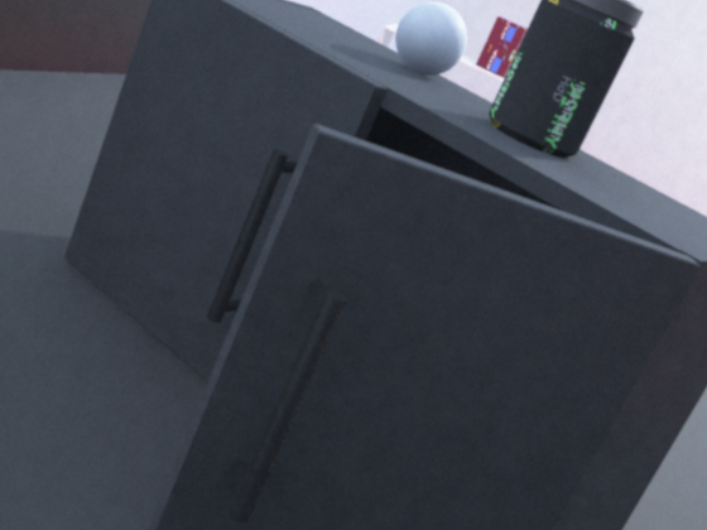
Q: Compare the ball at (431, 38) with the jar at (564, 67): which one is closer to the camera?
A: The jar
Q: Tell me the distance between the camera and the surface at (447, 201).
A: 20.0 inches
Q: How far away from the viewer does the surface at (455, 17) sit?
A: 31.4 inches
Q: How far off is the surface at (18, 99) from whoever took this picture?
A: 48.5 inches
